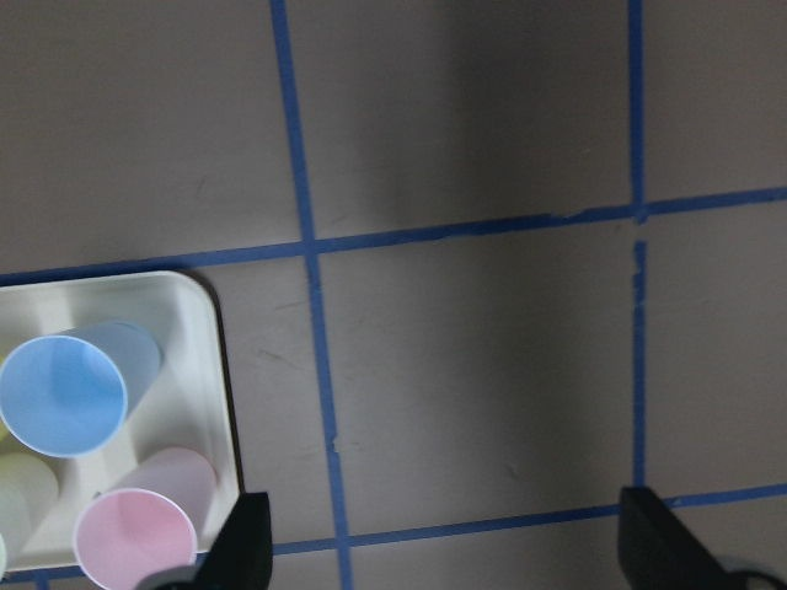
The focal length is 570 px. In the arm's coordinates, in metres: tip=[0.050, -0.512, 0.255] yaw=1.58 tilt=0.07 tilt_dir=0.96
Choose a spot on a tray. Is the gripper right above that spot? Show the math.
Tray: pixel (185, 411)
Spot straight below the gripper: (397, 320)
Offset right in the image: about -0.162 m
Offset up in the image: about -0.066 m
Image right, in the arm's axes = (cos(yaw), sin(yaw)) = (cos(1.58), sin(1.58)) = (-0.009, 1.000)
Image up, in the arm's axes = (-sin(yaw), cos(yaw)) = (-1.000, -0.009)
Move = offset right * image right + offset up * image up = -0.162 * (-0.009, 1.000) + (-0.066) * (-1.000, -0.009) = (0.067, -0.161) m
New position = tip + move = (0.050, -0.512) + (0.067, -0.161) = (0.117, -0.673) m
Length of the move = sqrt(0.067^2 + (-0.161)^2) = 0.174 m
Lined up (within 0.02 m)? 0.174 >= 0.02, so no
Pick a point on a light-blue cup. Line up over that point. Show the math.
Light-blue cup: pixel (71, 384)
Spot straight below the gripper: (397, 320)
Offset right in the image: about -0.227 m
Offset up in the image: about -0.034 m
Image right, in the arm's axes = (cos(yaw), sin(yaw)) = (cos(1.58), sin(1.58)) = (-0.009, 1.000)
Image up, in the arm's axes = (-sin(yaw), cos(yaw)) = (-1.000, -0.009)
Move = offset right * image right + offset up * image up = -0.227 * (-0.009, 1.000) + (-0.034) * (-1.000, -0.009) = (0.036, -0.227) m
New position = tip + move = (0.050, -0.512) + (0.036, -0.227) = (0.086, -0.739) m
Length of the move = sqrt(0.036^2 + (-0.227)^2) = 0.230 m
Lined up already (within 0.02 m)? 0.230 >= 0.02, so no
